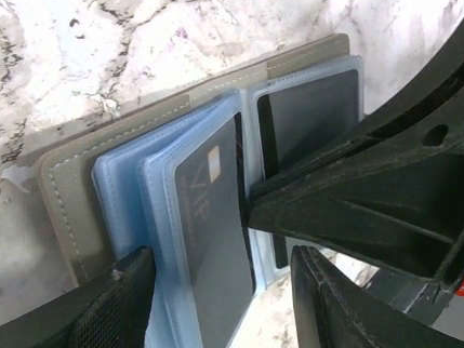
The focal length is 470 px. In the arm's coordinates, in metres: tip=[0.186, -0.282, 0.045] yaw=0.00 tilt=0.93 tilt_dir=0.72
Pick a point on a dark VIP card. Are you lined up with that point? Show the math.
Dark VIP card: at (211, 171)
Going straight down, the gripper lands at: (191, 242)
Offset right in the image ~ 0.014 m
Offset up in the image ~ 0.022 m
Image right, in the arm's axes = (cos(yaw), sin(yaw)) = (cos(0.00), sin(0.00)) = (1.000, 0.000)
Image up, in the arm's axes = (-sin(yaw), cos(yaw)) = (0.000, 1.000)
Move = offset right * image right + offset up * image up = 0.014 * (1.000, 0.000) + 0.022 * (0.000, 1.000) = (0.014, 0.022) m
Target = tip + move = (0.186, -0.282) + (0.014, 0.022) = (0.200, -0.260) m
Length of the move = sqrt(0.014**2 + 0.022**2) = 0.026 m
Lined up (within 0.02 m)? 0.026 >= 0.02, so no
